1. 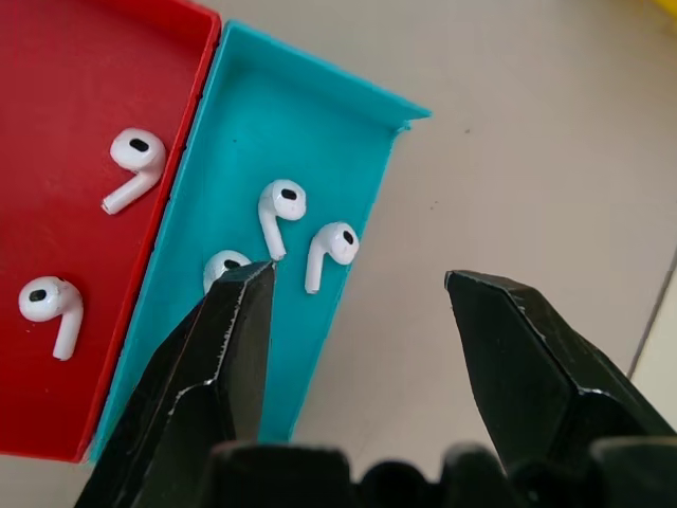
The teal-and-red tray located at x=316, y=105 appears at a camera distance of 16.2 cm.
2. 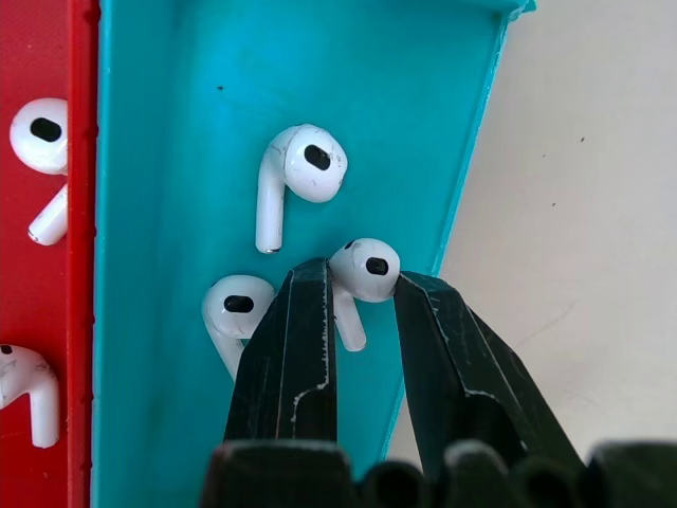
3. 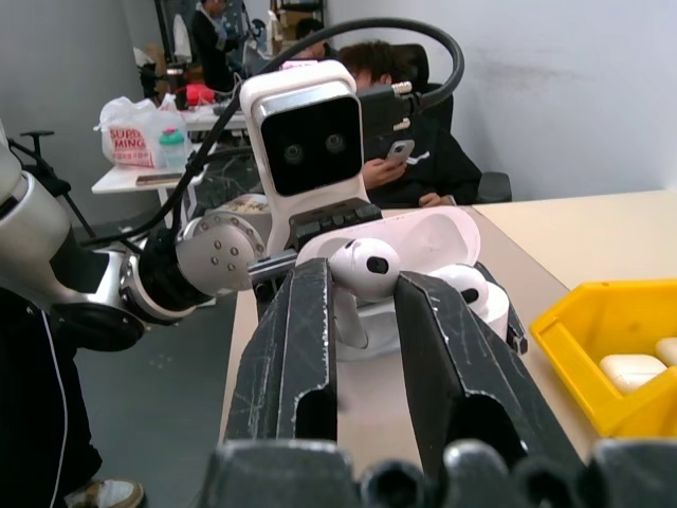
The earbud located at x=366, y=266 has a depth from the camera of 9.7 cm.
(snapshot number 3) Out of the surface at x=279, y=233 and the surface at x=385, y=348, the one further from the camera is the surface at x=279, y=233.
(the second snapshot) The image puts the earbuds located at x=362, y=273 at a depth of 9.4 cm.
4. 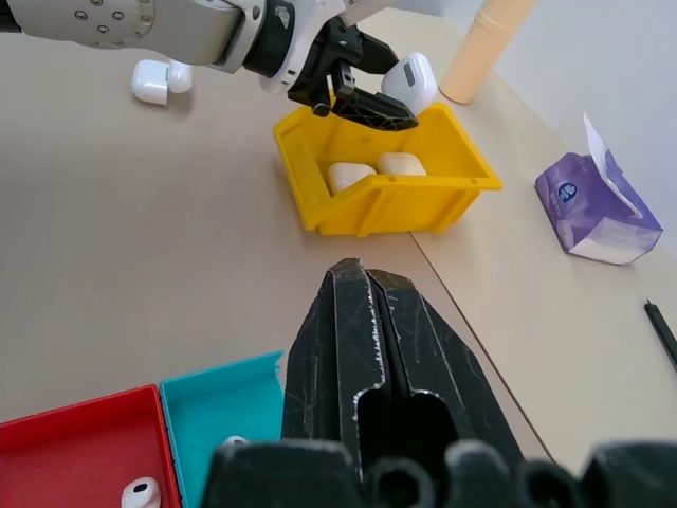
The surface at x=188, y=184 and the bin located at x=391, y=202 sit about 16.5 cm from each other.
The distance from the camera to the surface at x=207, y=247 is 31.2 cm.
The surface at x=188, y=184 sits 34.2 cm from the camera.
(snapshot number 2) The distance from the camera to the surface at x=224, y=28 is 8.8 cm.
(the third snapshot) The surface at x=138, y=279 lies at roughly 29.2 cm from the camera.
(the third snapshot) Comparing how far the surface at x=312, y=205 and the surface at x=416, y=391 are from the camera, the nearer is the surface at x=416, y=391.
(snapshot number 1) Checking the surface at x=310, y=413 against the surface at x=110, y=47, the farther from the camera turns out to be the surface at x=310, y=413.
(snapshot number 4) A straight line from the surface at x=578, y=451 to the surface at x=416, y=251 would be 19.8 cm long.
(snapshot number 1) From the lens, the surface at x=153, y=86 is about 14.7 cm away.
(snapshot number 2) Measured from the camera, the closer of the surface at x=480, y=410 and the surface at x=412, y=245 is the surface at x=480, y=410.
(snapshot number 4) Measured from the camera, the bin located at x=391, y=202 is 33.1 cm away.
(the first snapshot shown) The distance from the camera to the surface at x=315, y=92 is 15.6 cm.
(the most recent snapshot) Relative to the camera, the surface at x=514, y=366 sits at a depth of 34.0 cm.
